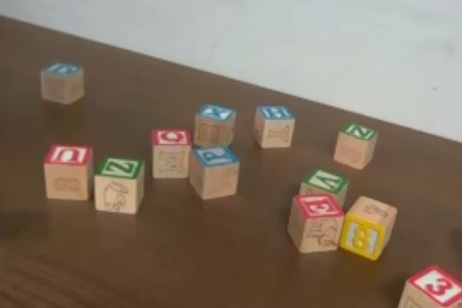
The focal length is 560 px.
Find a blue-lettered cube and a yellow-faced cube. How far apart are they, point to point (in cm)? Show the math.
Blue-lettered cube: at (214, 166), depth ≈ 43.4 cm
Yellow-faced cube: at (372, 218), depth ≈ 40.0 cm
Offset in the image plane ≈ 12.3 cm
Depth offset = 43.4 − 40.0 = 3.4 cm
Distance = √(offset in the image plane² + depth offset²) = √(12.3² + 3.4²) = 12.8 cm
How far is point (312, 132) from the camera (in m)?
0.580
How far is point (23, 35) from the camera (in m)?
0.704
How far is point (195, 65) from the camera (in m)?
0.690
